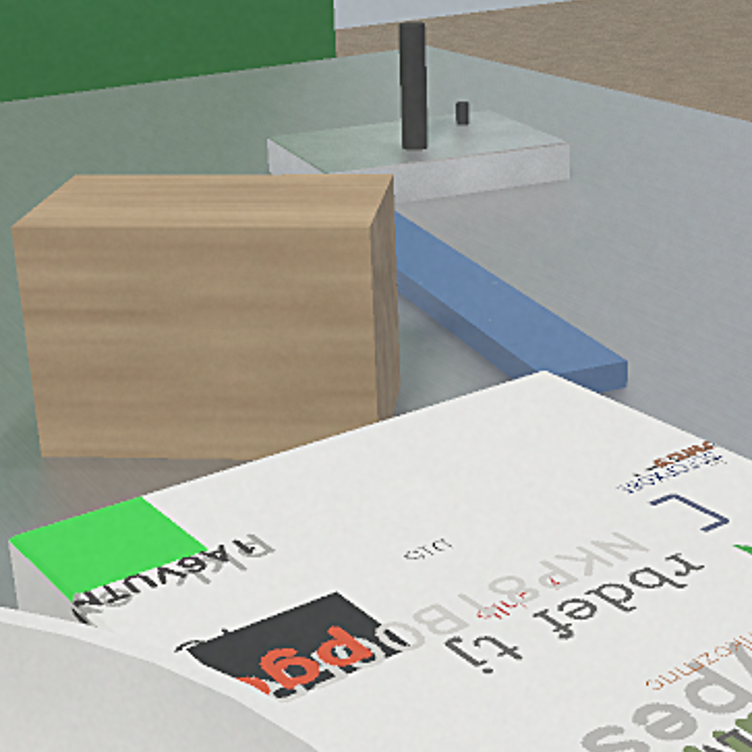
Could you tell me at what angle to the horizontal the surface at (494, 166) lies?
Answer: about 90°
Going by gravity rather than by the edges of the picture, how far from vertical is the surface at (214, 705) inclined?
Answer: about 3°
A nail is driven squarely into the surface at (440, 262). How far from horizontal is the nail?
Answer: about 90°
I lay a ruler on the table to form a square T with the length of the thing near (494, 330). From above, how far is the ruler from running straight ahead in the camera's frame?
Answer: about 69°
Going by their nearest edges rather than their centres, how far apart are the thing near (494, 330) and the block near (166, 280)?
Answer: about 25 mm
